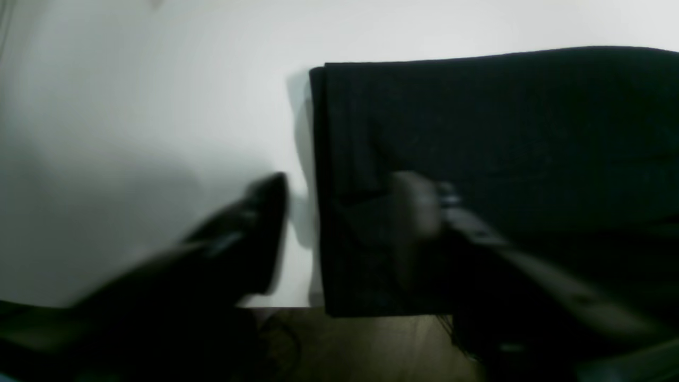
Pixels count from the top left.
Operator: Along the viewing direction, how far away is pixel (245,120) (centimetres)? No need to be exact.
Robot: Depth: 20 cm.
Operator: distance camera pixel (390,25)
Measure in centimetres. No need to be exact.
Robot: It's about 18 cm away.
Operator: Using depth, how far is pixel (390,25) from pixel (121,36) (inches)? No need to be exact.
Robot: roughly 7 in
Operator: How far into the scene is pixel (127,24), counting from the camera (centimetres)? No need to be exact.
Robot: It's 20 cm away.
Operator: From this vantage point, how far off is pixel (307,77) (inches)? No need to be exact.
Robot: Around 7 in.
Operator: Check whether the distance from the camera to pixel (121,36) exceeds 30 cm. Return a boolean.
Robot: false
